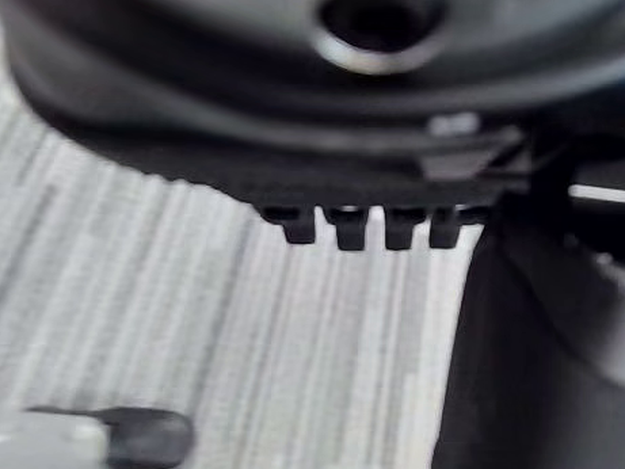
Who's closer to the camera, point <587, 35> or point <242, 255>?
Point <587, 35>.
Point <437, 290> — depth in metres?
Approximately 0.657 meters.
Tell me how far it is between point <124, 411> and point <437, 290>. Measure in metres.
Approximately 0.468 meters.
More than 0.03 meters between the camera and point <519, 183>?
Yes.
